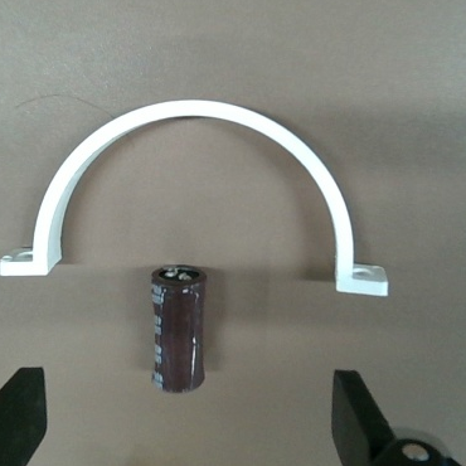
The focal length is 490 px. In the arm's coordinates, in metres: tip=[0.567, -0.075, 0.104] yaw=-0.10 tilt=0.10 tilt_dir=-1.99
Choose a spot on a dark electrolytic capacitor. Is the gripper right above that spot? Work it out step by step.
Dark electrolytic capacitor: pixel (178, 285)
Where the gripper would land: (204, 300)
Gap right in the image ≈ -0.013 m
Gap up in the image ≈ 0.011 m
Image right, in the arm's axes = (cos(yaw), sin(yaw)) = (cos(-0.10), sin(-0.10)) = (0.995, -0.100)
Image up, in the arm's axes = (-sin(yaw), cos(yaw)) = (0.100, 0.995)
Move = gap right * image right + gap up * image up = -0.013 * (0.995, -0.100) + 0.011 * (0.100, 0.995) = (-0.012, 0.012) m
Target = tip + move = (0.567, -0.075) + (-0.012, 0.012) = (0.555, -0.063) m
Distance to move = sqrt((-0.012)^2 + 0.012^2) = 0.017 m
Lined up (within 0.02 m)? 0.017 < 0.02, so yes
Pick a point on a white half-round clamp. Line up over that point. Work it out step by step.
White half-round clamp: pixel (27, 262)
Where the gripper would land: (204, 300)
Gap right in the image ≈ -0.090 m
Gap up in the image ≈ 0.022 m
Image right, in the arm's axes = (cos(yaw), sin(yaw)) = (cos(-0.10), sin(-0.10)) = (0.995, -0.100)
Image up, in the arm's axes = (-sin(yaw), cos(yaw)) = (0.100, 0.995)
Move = gap right * image right + gap up * image up = -0.090 * (0.995, -0.100) + 0.022 * (0.100, 0.995) = (-0.087, 0.031) m
Target = tip + move = (0.567, -0.075) + (-0.087, 0.031) = (0.480, -0.044) m
Distance to move = sqrt((-0.087)^2 + 0.031^2) = 0.092 m
Lined up to begin with (within 0.02 m)? 0.092 >= 0.02, so no
